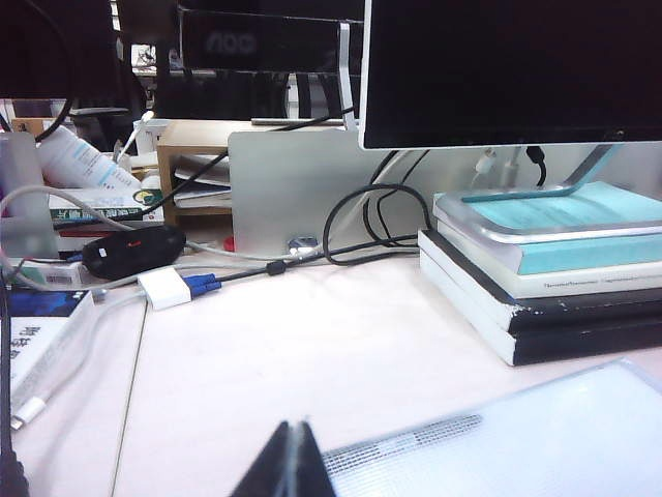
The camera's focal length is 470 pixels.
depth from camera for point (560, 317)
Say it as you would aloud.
Forty-three centimetres.
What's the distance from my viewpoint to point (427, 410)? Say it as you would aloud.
Thirty-seven centimetres.
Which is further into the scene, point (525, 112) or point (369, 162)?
Point (369, 162).
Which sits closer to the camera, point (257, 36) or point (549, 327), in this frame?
Point (549, 327).
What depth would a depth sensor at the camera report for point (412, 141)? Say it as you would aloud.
Forty-two centimetres.
